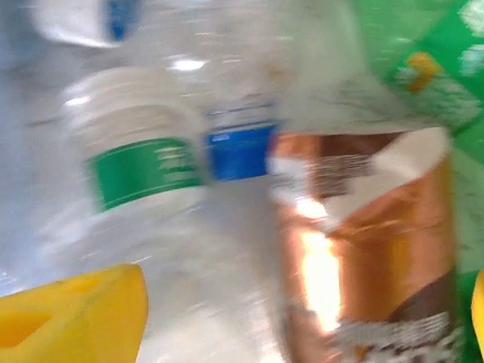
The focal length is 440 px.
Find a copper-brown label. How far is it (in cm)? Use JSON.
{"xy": [363, 200], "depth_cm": 11.9}
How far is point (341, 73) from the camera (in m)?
0.179
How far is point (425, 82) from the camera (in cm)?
13.7
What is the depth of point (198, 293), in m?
0.175
